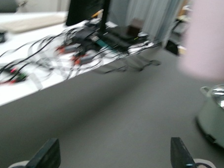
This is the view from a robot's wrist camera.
How far above or below the gripper's pointing line does the cup at pixel (x=220, y=31) sit in the in-hand camera? Tell me briefly.
Just 4 inches up.
how much further forward from the fingertips to the cup at pixel (x=220, y=31)
Tell me briefly.
Approx. 2 inches.
Determine the left-right offset of the cup at pixel (x=220, y=31) from the fingertips. Tell me briefly.
Something like 4 inches to the right.
